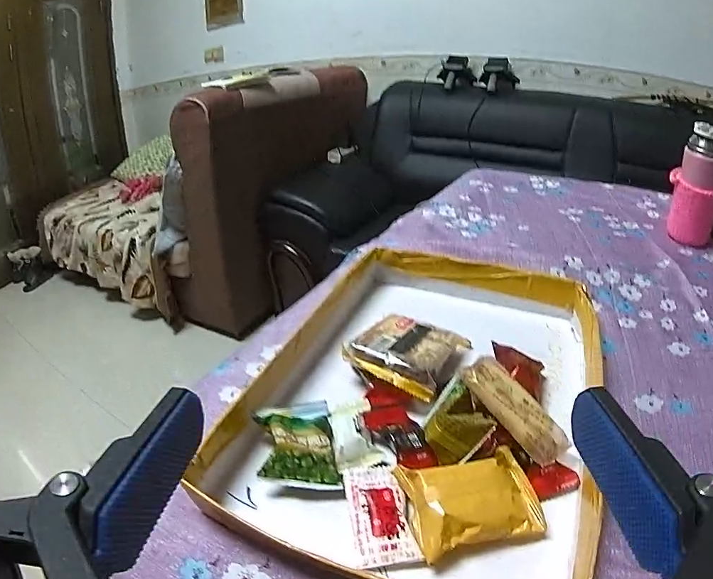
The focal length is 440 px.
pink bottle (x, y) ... <694, 198>
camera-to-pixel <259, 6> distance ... 193.9 centimeters
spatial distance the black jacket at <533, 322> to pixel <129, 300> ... can't see any black jacket
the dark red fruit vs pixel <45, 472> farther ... not in this picture
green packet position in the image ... <300, 443>
